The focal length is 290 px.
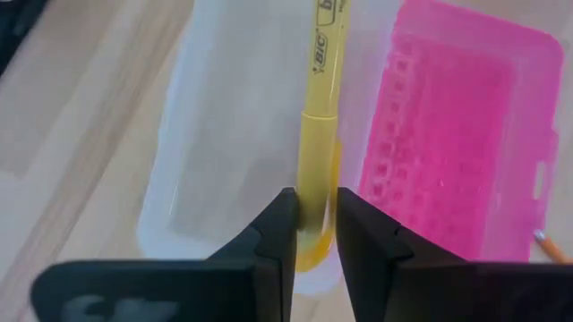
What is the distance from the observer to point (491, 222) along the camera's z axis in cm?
22.7

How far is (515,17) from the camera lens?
0.788 feet

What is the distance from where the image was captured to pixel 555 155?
0.241 meters

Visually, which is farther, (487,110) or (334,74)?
(487,110)

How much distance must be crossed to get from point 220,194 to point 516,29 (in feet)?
0.889

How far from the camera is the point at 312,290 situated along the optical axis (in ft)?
0.712

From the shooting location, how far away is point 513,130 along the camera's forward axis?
23.2cm

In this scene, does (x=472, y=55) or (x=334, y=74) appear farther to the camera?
(x=472, y=55)

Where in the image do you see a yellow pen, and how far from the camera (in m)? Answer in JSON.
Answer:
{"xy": [320, 134], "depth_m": 0.091}

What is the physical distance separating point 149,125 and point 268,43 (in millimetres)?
107

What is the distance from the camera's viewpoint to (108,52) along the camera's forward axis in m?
0.211

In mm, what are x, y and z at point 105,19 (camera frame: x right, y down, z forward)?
(-133, -104, 211)

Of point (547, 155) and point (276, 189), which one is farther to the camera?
point (547, 155)

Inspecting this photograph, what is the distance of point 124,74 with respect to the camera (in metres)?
0.211

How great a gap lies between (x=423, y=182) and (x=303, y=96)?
0.114 metres

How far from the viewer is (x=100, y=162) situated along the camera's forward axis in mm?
207

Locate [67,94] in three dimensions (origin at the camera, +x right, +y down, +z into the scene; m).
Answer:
(-0.158, -0.048, 0.207)

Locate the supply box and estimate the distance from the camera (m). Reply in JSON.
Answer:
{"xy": [269, 161], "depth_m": 0.214}

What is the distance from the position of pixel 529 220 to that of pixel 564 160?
6.2cm
